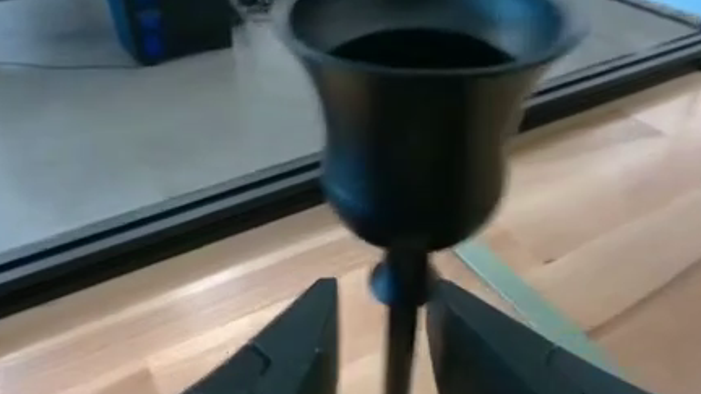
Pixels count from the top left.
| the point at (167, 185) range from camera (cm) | 168.2 |
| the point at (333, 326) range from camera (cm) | 8.3 |
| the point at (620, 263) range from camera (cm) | 26.2 |
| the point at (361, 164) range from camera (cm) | 6.4 |
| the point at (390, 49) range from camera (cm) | 7.2 |
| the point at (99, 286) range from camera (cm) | 24.5 |
